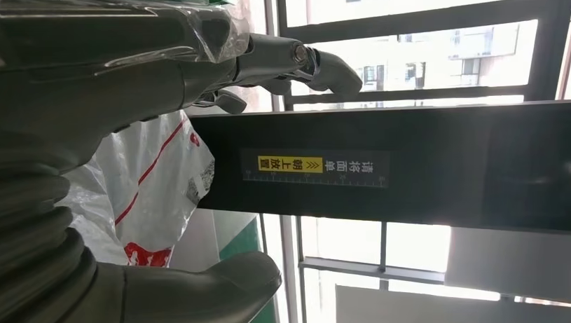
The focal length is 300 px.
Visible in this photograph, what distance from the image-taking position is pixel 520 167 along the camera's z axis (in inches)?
13.15

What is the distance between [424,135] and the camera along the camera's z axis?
35.6cm

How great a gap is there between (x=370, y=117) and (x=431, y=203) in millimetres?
130

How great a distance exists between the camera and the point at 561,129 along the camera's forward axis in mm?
317

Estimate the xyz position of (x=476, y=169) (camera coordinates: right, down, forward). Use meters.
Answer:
(0.220, 0.009, 0.346)

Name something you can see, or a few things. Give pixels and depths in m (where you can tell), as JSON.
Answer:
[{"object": "black scanner post", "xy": [405, 167], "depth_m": 0.370}, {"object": "package", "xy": [150, 181]}]

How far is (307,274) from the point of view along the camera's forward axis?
1896 millimetres

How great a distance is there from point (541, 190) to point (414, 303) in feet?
4.475

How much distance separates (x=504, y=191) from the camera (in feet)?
1.127

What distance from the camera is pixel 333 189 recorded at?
0.409 m

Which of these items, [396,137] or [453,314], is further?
[453,314]

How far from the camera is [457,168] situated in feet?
1.157

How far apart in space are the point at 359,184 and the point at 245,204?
17.7 cm

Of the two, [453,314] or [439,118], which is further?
[453,314]

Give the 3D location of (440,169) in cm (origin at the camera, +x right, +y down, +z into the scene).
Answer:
(18.4, 1.0, 35.8)

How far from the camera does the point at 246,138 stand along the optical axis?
0.434 meters

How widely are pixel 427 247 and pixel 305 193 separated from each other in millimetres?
1571
